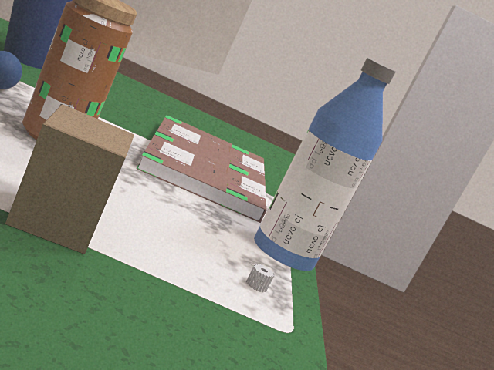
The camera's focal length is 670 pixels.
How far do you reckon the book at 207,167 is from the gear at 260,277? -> 236 mm.
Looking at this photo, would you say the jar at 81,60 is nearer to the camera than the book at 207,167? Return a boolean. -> True
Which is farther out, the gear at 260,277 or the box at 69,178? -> The gear.
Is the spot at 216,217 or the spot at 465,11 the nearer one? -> The spot at 216,217.
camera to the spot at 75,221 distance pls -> 489 mm.
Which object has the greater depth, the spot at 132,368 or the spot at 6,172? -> The spot at 6,172.
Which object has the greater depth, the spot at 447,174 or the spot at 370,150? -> The spot at 447,174.
